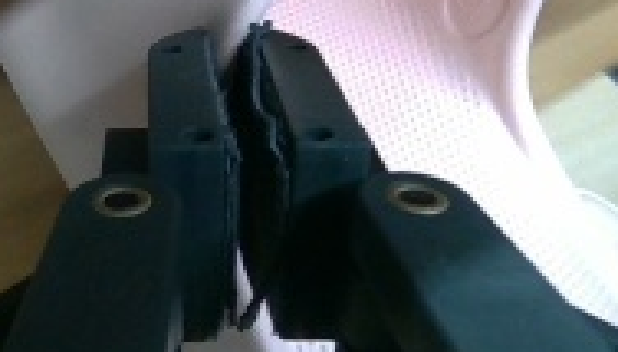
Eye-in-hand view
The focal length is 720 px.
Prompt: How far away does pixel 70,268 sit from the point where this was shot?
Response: Roughly 7 cm from the viewpoint.

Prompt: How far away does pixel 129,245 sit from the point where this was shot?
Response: Roughly 7 cm from the viewpoint.

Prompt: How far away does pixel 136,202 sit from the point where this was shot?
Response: Roughly 8 cm from the viewpoint.

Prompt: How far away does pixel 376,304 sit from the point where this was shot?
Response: Roughly 8 cm from the viewpoint.

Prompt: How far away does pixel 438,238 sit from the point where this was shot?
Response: Roughly 7 cm from the viewpoint.

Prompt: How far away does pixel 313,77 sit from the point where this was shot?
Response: Roughly 10 cm from the viewpoint.

